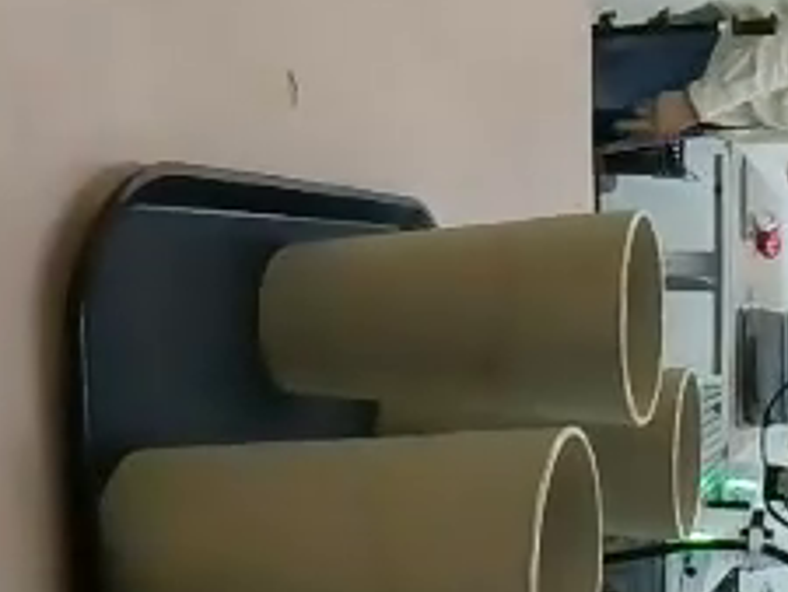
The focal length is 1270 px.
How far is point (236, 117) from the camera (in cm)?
49.1
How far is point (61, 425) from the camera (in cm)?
38.9
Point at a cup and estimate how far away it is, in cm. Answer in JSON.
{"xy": [408, 558], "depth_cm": 36.8}
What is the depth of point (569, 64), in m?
1.03
